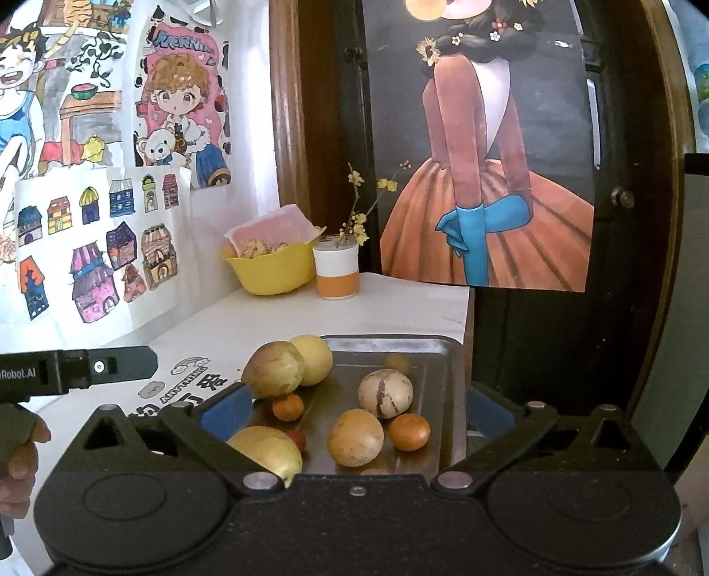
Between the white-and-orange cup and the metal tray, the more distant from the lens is the white-and-orange cup.
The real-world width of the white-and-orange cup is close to 3.0 inches.
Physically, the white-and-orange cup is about 4.5 inches in length.
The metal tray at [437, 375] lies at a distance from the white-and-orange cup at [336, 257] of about 11.7 inches.
